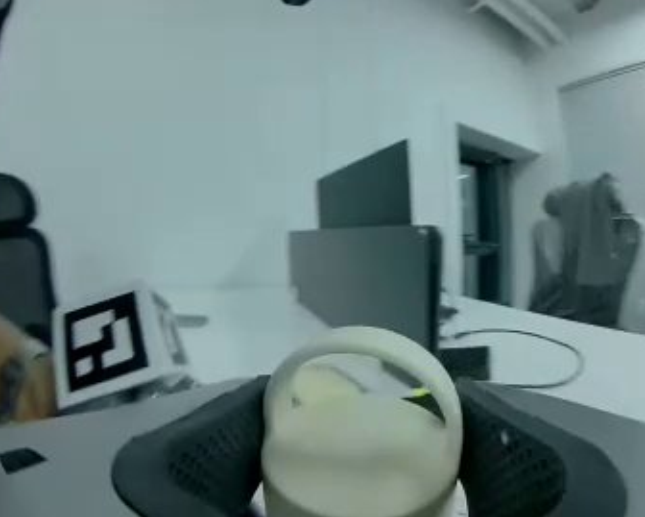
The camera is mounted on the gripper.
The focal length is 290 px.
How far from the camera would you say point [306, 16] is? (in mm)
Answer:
1272 mm
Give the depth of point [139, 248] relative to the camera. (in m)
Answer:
1.157 m
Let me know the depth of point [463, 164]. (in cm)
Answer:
220.8 cm
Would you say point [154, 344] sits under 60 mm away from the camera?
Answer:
no
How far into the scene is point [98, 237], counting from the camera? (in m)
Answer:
1.092 m
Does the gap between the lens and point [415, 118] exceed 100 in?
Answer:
no
